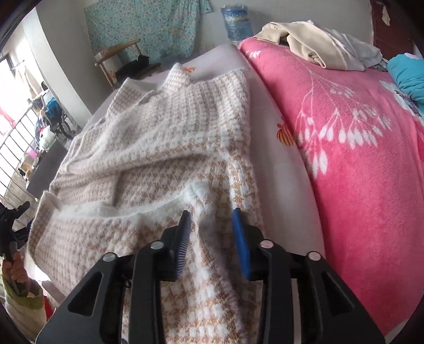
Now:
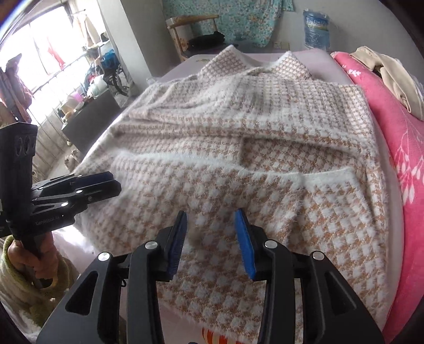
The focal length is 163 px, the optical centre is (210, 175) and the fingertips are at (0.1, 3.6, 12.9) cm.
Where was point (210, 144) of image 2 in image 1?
[98, 185]
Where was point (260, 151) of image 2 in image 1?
[131, 179]
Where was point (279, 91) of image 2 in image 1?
[150, 114]
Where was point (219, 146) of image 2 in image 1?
[103, 185]
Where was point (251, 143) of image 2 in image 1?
[127, 174]
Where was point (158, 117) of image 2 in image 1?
[72, 171]
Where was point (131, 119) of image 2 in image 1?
[61, 175]
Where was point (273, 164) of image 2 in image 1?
[137, 188]
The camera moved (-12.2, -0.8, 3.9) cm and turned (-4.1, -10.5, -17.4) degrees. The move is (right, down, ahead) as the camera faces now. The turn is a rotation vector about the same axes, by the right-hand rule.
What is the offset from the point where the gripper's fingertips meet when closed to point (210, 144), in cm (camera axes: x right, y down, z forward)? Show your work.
In image 1: (98, 185)
Lens distortion: too large to triangulate
Estimated depth ≈ 19.0 cm
Right of the camera = (x - centre x) * depth / focal length = (210 - 210) * 19.0 / 163 = 0.0 cm
Down from the camera = (y - centre y) * depth / focal length = (144 - 175) * 19.0 / 163 = -3.6 cm
Offset = (right, down, depth) - fingertips = (0.0, -3.6, 19.0) - (0.1, 3.6, 12.9) = (-0.1, -7.2, 6.1) cm
Between the fingers? no
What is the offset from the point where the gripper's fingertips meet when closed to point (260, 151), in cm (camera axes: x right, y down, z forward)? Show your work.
In image 1: (131, 179)
Lens distortion: too large to triangulate
Estimated depth ≈ 17.8 cm
Right of the camera ≈ 5.7 cm
Down from the camera ≈ -2.7 cm
Offset = (right, down, depth) - fingertips = (5.7, -2.7, 17.8) - (0.1, 3.6, 12.9) = (5.6, -6.3, 4.9) cm
Between the fingers? no
